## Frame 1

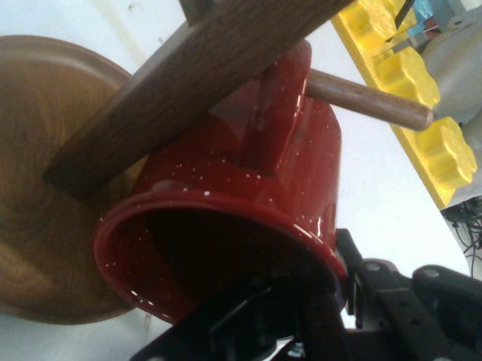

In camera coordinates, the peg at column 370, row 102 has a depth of 0.159 metres.
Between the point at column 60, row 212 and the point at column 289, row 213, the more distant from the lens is the point at column 60, row 212.
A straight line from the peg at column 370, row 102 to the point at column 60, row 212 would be 0.150 metres long.
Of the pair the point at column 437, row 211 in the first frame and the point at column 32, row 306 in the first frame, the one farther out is the point at column 437, row 211 in the first frame.
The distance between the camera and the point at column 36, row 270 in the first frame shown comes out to 0.203 metres.
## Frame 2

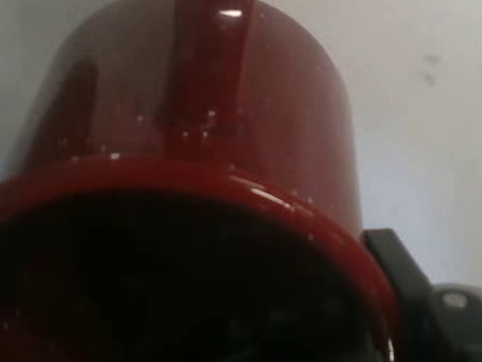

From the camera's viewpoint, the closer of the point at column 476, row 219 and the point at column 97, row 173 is the point at column 97, row 173.
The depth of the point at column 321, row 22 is 0.275 metres.
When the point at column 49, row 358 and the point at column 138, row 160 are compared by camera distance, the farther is the point at column 49, row 358.
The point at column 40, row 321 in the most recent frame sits 0.196 metres from the camera.
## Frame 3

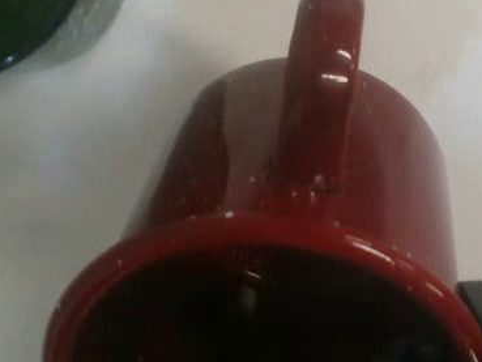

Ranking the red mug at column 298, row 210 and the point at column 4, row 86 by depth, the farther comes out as the point at column 4, row 86.
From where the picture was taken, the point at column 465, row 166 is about 0.302 metres away.
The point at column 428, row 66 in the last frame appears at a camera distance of 0.299 metres.
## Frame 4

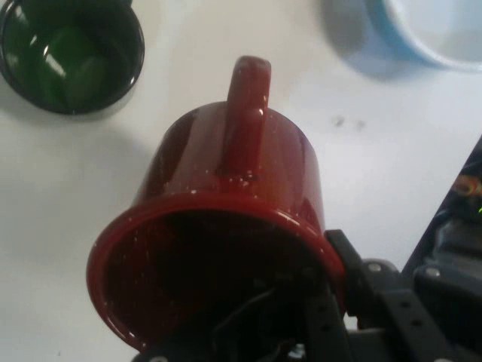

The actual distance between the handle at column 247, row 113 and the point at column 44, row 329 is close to 0.300 metres.
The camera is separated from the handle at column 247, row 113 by 0.141 metres.
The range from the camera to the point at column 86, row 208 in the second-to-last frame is 0.317 metres.
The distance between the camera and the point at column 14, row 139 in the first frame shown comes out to 0.217 metres.
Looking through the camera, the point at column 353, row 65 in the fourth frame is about 0.408 metres away.
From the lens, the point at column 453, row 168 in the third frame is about 0.303 metres away.
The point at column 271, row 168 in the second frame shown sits 0.141 metres from the camera.
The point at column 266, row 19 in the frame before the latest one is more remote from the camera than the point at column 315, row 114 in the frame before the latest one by 0.162 metres.
